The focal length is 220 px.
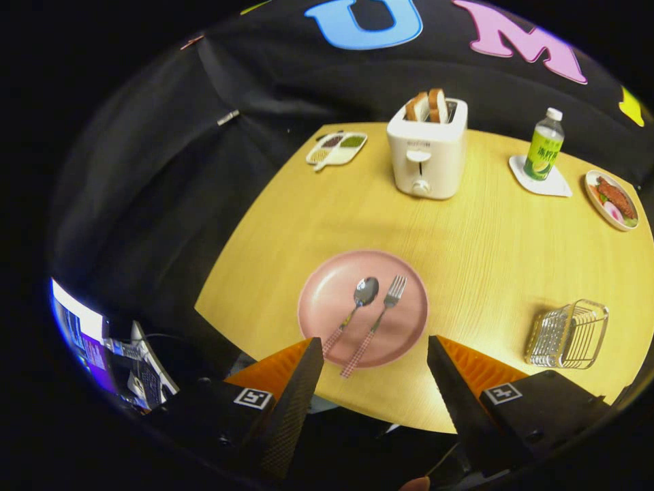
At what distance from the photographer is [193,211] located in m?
0.794

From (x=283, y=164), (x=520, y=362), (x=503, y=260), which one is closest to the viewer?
(x=520, y=362)

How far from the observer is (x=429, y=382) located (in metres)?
0.223

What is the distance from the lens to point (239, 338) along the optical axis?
0.387 meters

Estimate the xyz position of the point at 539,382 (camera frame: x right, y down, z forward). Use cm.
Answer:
(8.3, 6.6, 4.1)

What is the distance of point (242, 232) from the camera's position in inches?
21.73

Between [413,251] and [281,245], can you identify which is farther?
[281,245]

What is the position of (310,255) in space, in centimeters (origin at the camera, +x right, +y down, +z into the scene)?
(-3.2, 2.1, 42.1)

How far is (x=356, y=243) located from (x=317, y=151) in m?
0.389

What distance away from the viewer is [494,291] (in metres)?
0.249

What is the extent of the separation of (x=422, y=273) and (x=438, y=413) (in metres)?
0.250

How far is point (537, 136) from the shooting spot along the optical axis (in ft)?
0.723

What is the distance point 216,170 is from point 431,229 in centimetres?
86.8

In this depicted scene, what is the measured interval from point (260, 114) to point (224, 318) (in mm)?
908

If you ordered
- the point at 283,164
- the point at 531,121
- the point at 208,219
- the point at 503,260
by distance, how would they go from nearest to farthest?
the point at 503,260 → the point at 531,121 → the point at 208,219 → the point at 283,164

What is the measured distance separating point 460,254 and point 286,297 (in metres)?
0.310

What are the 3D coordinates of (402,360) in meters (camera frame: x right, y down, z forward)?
(0.096, 0.184, 0.258)

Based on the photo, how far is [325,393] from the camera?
27.5 cm

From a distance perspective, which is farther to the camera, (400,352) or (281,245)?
(281,245)

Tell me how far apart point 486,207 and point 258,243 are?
483 millimetres

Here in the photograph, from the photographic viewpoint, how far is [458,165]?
0.984ft

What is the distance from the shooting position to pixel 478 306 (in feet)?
0.821

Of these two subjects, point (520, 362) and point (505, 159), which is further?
point (505, 159)
